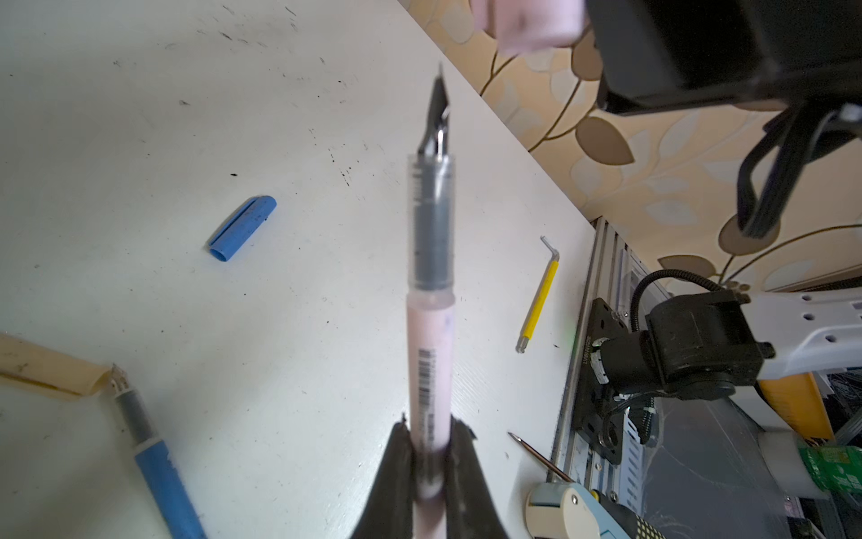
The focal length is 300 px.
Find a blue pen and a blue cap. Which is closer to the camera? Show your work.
Blue pen: at (151, 450), depth ≈ 15.1 cm
Blue cap: at (256, 210), depth ≈ 22.4 cm
Compare the depths: 15.1 < 22.4
Closer to the camera: blue pen
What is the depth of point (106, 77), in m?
0.216
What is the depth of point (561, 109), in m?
0.527
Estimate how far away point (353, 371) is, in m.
0.227
